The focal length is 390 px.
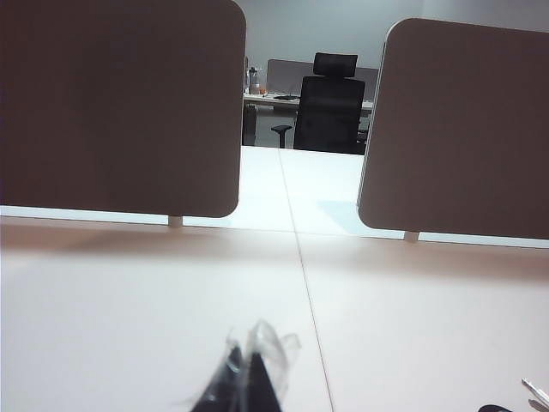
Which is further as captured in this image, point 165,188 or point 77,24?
point 165,188

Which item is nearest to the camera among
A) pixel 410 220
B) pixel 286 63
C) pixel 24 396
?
pixel 24 396

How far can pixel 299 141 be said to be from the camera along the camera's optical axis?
293.9 centimetres

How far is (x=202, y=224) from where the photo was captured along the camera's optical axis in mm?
662

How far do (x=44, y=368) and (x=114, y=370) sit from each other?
0.197 feet

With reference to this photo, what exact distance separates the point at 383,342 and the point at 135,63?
0.47 m

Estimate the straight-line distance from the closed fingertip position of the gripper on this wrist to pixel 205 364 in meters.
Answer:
0.29

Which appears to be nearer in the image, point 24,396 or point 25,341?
point 24,396

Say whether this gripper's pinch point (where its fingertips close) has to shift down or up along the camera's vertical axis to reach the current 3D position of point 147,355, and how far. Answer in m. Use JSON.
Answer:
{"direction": "down", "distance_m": 0.100}

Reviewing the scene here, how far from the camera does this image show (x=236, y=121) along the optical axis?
567mm

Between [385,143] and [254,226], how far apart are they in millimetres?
255

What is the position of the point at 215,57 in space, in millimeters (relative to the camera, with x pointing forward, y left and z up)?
(532, 90, 204)

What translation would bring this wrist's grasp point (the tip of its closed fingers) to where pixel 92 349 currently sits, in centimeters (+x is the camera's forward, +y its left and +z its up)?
(27.1, 16.8, -9.5)

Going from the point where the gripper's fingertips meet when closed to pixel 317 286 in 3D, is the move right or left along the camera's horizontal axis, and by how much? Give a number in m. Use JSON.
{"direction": "right", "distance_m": 0.056}

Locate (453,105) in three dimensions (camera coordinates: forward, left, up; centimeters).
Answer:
(58.3, -25.5, 15.2)

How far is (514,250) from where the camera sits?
0.67m

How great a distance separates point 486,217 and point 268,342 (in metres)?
0.46

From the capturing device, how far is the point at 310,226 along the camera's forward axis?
2.272 ft

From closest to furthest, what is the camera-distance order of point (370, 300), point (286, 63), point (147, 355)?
point (147, 355), point (370, 300), point (286, 63)

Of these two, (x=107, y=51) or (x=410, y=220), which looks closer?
(x=107, y=51)

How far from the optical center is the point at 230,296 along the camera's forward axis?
0.47 metres

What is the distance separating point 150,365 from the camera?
35.2 cm

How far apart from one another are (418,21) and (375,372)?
17.96 inches

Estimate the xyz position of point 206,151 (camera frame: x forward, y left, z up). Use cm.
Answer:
(58.1, 11.3, 8.3)

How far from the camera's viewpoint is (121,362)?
35.3cm

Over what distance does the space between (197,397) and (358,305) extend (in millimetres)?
221

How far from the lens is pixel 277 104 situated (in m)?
3.71
